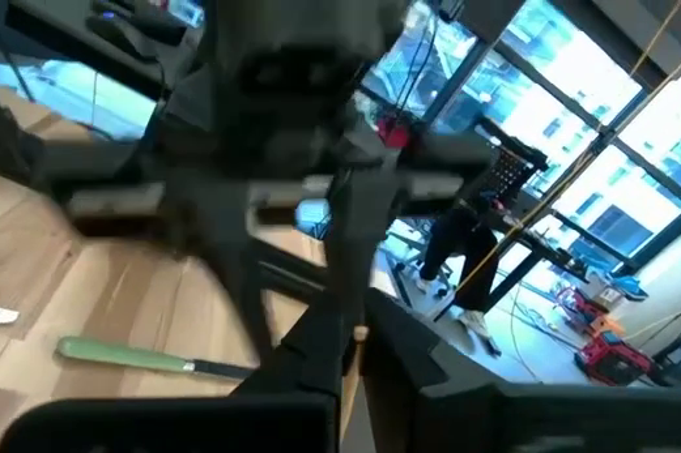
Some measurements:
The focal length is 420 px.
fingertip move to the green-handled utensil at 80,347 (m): left: 0.187, down: 0.137 and forward: 0.173
